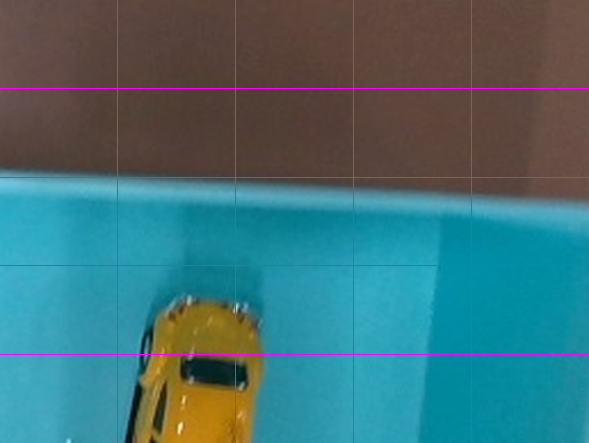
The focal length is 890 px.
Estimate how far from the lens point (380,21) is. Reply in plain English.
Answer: The depth is 36.3 centimetres.
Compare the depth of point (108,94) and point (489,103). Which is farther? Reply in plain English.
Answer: Probably point (489,103).
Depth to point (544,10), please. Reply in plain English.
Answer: Its depth is about 38.6 centimetres.
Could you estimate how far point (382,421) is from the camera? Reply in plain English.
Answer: It's about 39.1 centimetres away.
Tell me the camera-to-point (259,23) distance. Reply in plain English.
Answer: The camera is 34.7 centimetres from point (259,23).
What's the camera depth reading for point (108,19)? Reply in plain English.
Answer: It's 32.8 centimetres away.
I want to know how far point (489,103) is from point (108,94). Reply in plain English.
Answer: Close to 16.0 centimetres.
